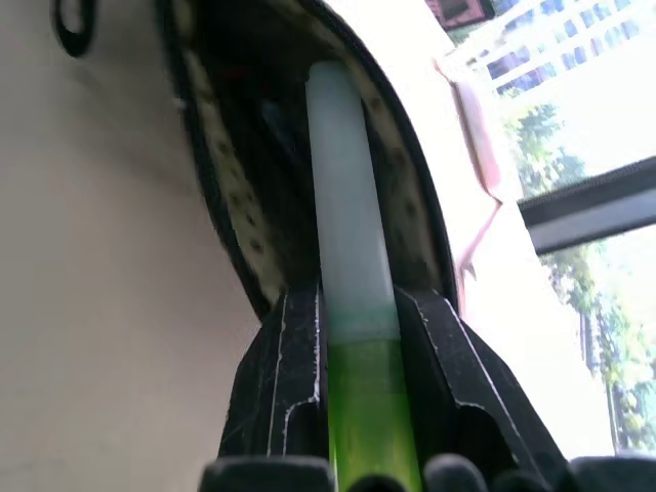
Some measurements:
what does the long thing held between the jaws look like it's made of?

It looks like translucent plastic.

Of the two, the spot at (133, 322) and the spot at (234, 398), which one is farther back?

The spot at (133, 322) is farther.

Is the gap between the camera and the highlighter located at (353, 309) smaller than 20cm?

Yes

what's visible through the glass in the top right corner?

a building and some trees

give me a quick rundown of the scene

A black gripper is holding a whitish and green stick-shaped item over an open pouch with a spotted lining. The pouch is on a pale surface, with a bright window off to the right.

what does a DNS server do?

It translates domain names into IP addresses so computers can find each other on a network.

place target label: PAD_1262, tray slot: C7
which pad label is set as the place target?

The place target is PAD_1262.

